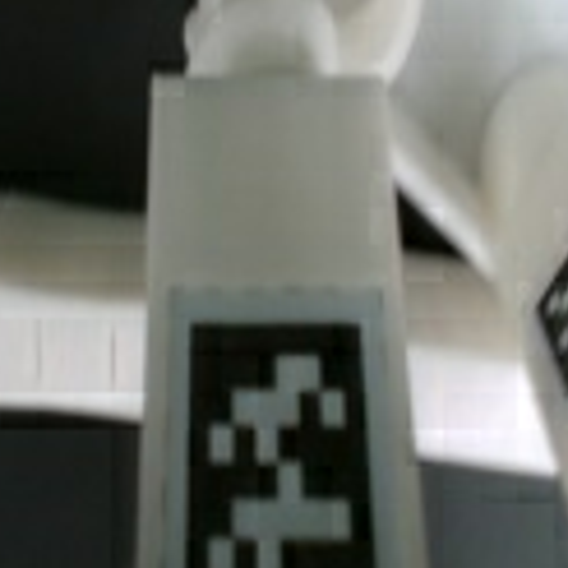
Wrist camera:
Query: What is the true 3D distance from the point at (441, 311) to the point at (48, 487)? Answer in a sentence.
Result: The point at (48, 487) lies at a distance from the point at (441, 311) of about 13.3 centimeters.
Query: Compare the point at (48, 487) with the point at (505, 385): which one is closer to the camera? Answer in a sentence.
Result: Between the point at (48, 487) and the point at (505, 385), the one that comes first in depth is the point at (505, 385).
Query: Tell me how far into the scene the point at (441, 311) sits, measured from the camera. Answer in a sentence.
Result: The point at (441, 311) sits 20.5 centimeters from the camera.
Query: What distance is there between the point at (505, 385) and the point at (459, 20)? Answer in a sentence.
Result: distance from the point at (505, 385) to the point at (459, 20) is roughly 5.6 centimeters
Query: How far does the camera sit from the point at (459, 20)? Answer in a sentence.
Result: The point at (459, 20) has a depth from the camera of 19.9 centimeters.
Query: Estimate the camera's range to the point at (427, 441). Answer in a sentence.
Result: The point at (427, 441) sits 20.2 centimeters from the camera.
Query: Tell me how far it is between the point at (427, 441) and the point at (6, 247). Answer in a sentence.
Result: The segment joining the point at (427, 441) and the point at (6, 247) has a length of 11.9 centimeters.
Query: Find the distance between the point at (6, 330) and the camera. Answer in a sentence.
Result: The z-distance from the camera to the point at (6, 330) is 18.6 centimeters.
